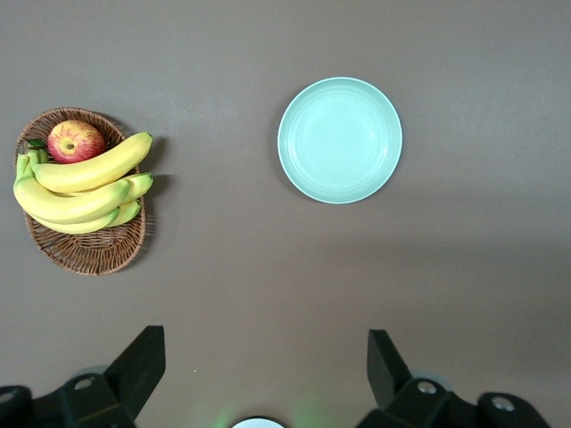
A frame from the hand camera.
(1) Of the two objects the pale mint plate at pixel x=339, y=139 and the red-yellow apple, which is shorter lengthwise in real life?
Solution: red-yellow apple
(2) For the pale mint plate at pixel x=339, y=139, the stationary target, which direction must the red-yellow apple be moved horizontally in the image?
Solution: right
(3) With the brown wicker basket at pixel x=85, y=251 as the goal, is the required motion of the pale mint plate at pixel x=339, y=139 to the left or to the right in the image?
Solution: left
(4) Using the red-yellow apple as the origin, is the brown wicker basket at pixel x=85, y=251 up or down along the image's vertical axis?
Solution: down
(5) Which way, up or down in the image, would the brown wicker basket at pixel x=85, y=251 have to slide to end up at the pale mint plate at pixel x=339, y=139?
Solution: up
